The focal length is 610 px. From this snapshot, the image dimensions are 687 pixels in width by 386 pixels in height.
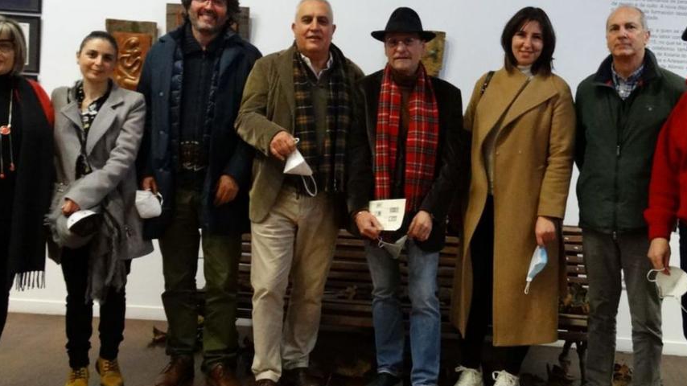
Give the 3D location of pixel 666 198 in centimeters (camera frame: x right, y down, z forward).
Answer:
(118, 2, 216)

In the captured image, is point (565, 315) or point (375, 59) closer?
point (565, 315)

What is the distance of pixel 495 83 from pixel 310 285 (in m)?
1.16

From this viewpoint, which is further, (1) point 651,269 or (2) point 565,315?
(2) point 565,315

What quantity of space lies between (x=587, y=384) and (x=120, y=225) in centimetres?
204

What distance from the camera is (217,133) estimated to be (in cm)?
258

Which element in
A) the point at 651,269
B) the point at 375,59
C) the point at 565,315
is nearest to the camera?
the point at 651,269

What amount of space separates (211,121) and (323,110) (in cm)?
47

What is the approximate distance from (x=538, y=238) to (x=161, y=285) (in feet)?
8.08

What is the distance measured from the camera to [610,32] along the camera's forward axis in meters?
2.31

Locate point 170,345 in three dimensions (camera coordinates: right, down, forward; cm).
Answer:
(-77, 69, 288)

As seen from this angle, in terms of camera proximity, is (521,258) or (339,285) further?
(339,285)

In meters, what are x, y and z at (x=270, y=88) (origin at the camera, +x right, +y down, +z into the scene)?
(-0.30, -0.43, 2.54)

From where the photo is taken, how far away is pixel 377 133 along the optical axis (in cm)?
246

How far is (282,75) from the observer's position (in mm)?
2532

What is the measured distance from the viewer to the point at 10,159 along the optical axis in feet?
7.86

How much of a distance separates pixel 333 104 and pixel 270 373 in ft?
3.80

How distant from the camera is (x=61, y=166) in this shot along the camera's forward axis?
2542mm

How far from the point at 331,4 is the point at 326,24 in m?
1.16

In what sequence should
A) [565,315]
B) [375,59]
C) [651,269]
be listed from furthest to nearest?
[375,59] > [565,315] > [651,269]

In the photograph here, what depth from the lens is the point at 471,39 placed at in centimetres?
347

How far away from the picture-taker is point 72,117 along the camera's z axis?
2.51 metres

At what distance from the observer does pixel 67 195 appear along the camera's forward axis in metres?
2.44
